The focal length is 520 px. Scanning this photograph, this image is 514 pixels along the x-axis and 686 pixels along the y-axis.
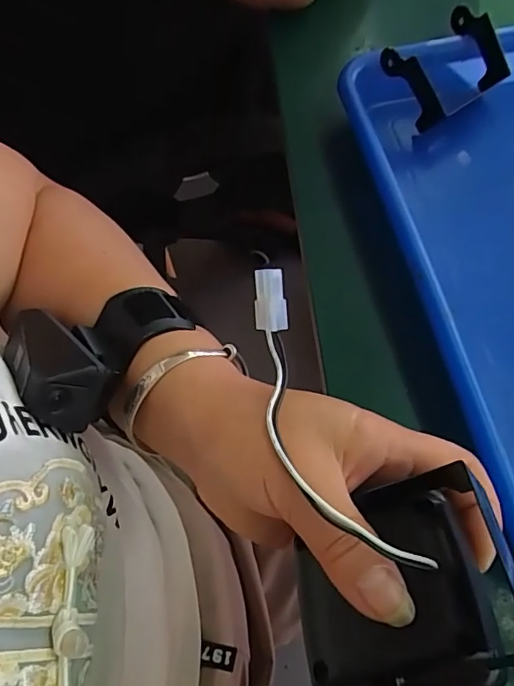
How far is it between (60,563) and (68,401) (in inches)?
2.52

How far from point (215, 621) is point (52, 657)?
0.157 meters

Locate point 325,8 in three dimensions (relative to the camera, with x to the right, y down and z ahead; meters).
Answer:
(0.051, -0.245, 0.413)

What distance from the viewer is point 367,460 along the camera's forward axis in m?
0.192

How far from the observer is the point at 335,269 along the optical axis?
1.030 feet

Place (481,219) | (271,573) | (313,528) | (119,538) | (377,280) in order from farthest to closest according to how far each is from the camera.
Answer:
(271,573) > (481,219) > (377,280) > (119,538) > (313,528)

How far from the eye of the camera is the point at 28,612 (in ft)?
0.594

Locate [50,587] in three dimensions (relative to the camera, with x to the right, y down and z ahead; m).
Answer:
(-0.078, 0.093, 0.189)

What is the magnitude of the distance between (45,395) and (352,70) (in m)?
0.269

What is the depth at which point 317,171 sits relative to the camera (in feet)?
1.134

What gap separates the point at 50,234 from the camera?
0.279 metres

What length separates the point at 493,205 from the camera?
0.322 m

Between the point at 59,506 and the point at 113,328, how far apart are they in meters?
0.086

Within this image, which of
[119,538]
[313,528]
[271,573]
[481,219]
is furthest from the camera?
[271,573]

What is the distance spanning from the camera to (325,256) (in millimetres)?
320

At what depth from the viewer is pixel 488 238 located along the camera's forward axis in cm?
31.7

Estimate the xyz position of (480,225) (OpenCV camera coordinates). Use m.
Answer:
(0.134, -0.068, 0.320)

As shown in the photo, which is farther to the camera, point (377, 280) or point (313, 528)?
point (377, 280)

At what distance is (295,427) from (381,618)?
0.070 metres

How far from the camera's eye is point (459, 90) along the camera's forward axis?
0.368 meters

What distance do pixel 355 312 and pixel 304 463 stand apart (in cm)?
13.9

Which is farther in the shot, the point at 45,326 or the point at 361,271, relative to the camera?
the point at 361,271
